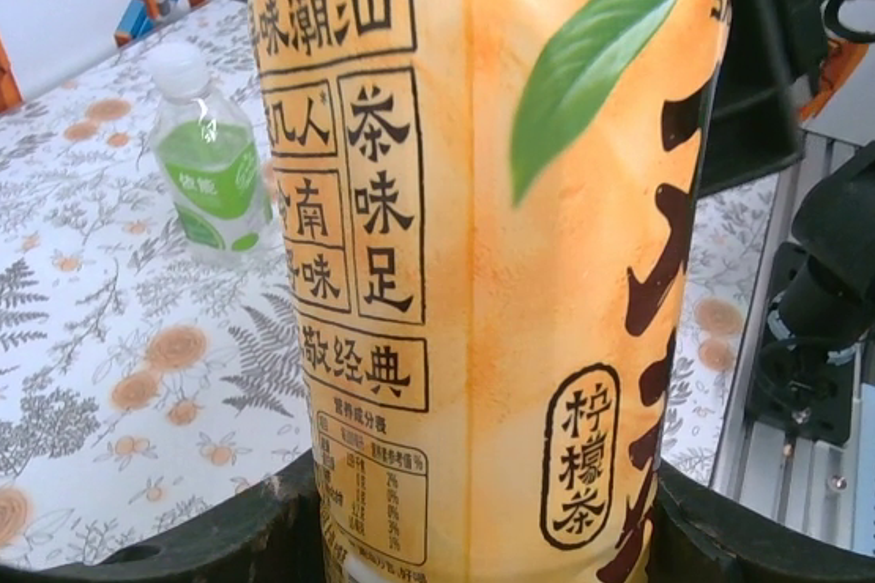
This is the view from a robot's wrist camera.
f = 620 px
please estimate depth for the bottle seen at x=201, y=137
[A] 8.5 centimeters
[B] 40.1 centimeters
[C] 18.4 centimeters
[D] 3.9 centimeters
B
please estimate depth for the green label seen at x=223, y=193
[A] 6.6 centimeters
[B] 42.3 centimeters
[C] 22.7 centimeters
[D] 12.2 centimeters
B
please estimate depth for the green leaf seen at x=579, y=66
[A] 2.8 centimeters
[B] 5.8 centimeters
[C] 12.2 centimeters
B
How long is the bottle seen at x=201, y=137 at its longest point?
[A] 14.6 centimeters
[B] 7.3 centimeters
A
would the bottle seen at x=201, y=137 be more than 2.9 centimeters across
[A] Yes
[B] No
A
